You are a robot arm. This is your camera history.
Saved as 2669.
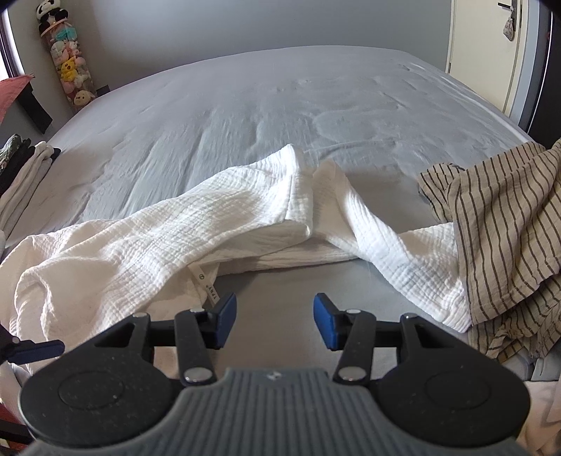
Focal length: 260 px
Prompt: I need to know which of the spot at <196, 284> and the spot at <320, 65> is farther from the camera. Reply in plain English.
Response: The farther one is the spot at <320, 65>.

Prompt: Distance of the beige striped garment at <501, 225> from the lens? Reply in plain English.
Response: Estimated at 182 mm.

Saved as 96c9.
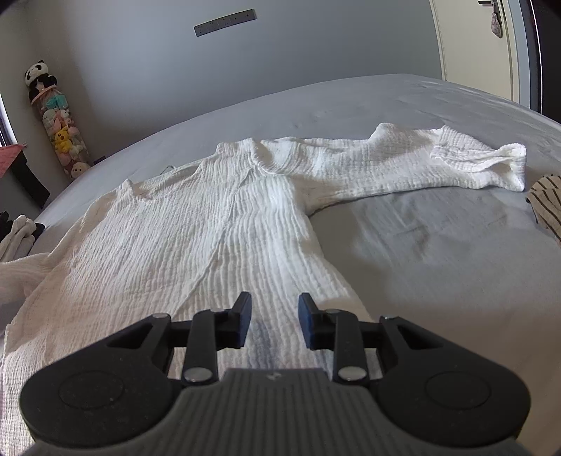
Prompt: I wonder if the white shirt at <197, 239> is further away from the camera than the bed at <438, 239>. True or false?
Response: True.

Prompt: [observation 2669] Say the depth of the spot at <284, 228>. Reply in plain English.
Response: Roughly 269 mm from the viewpoint.

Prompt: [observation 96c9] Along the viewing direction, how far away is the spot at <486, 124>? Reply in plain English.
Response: 353 mm.

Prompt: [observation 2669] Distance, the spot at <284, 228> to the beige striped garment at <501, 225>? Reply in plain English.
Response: Looks like 226 mm.

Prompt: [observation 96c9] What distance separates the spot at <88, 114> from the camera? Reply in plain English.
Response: Its depth is about 1550 mm.

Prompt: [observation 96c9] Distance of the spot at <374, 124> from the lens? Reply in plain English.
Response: 430 mm.

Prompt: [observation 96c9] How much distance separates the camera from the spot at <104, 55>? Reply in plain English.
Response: I'd estimate 1306 mm.

